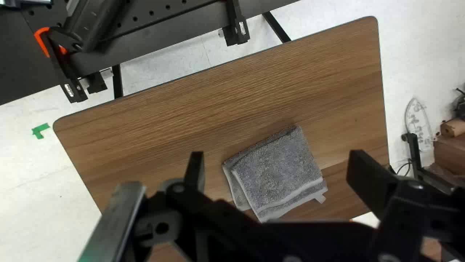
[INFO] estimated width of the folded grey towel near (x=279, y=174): 19.5 centimetres.
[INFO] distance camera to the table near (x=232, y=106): 51.9 centimetres.
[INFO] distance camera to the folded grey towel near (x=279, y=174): 57.1 centimetres.
